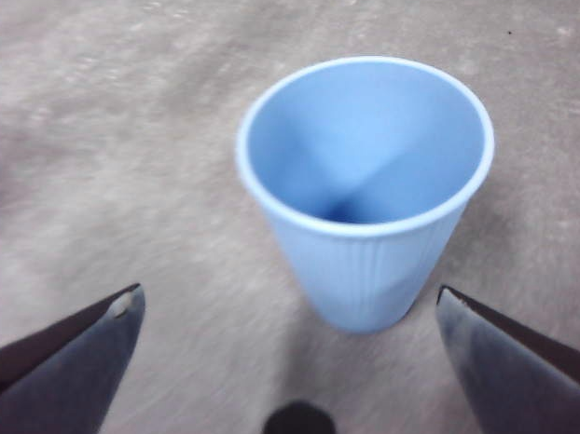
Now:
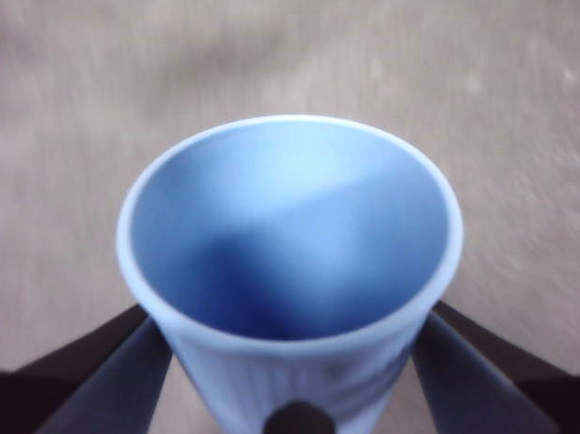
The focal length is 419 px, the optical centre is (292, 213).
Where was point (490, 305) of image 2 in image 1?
[534, 269]
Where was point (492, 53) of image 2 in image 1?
[468, 34]
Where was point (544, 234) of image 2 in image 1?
[572, 184]
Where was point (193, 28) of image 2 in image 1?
[183, 95]
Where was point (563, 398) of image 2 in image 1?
on the gripper
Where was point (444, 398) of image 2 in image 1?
on the gripper
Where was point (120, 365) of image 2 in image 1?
on the gripper
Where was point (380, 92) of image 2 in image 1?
hidden
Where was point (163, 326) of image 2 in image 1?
on the gripper
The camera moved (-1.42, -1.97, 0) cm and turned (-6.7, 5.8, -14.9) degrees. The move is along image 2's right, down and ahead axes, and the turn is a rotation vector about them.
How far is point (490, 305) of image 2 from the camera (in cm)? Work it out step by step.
In image 1: (534, 269)
Lens distortion: small
With the camera's turn undone = (534, 269) rotated by (6.7, -5.8, 14.9) degrees = (463, 270)
Shift in y = 270 - 305 = -35 px
Pixels from centre = 270 - 213 = 57 px
Depth = (focal length × move down - pixels from centre × move ahead) / shift = (419 × (-1.97) - 57 × 0) / (-35) = (-825.43 - 0) / (-35) = -825.43 / (-35) = 23.6 cm
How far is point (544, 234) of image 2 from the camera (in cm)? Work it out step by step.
In image 1: (572, 184)
Lens distortion: small
With the camera's turn undone = (572, 184) rotated by (6.7, -5.8, 14.9) degrees = (520, 202)
Shift in y = 202 - 234 = -32 px
Pixels from centre = 202 - 213 = -11 px
Depth = (focal length × move down - pixels from centre × move ahead) / shift = (419 × (-1.97) - (-11) × 0) / (-32) = (-825.43 - 0) / (-32) = -825.43 / (-32) = 25.8 cm
